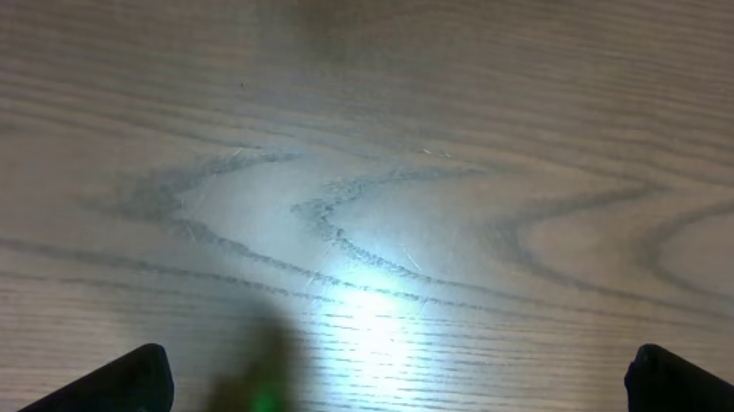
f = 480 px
Euclidean distance the spot at pixel column 389, row 357 to the spot at pixel column 506, row 227 (cm):
11
depth to the spot at pixel column 690, row 40 (cm):
26
estimated depth of the spot at pixel column 25, row 254 (cm):
27
the spot at pixel column 29, row 146 compared to the spot at pixel column 389, row 357, nearer:
spot at pixel column 29, row 146
direct distance the spot at pixel column 29, row 146–the spot at pixel column 519, row 38 (cm):
27
the spot at pixel column 690, row 40 to the spot at pixel column 256, row 393 straight line (cm):
34
farther item, the spot at pixel column 256, row 393 vs the spot at pixel column 519, row 38:
spot at pixel column 256, row 393
camera-to-spot at pixel column 506, row 227 distance (cm):
28
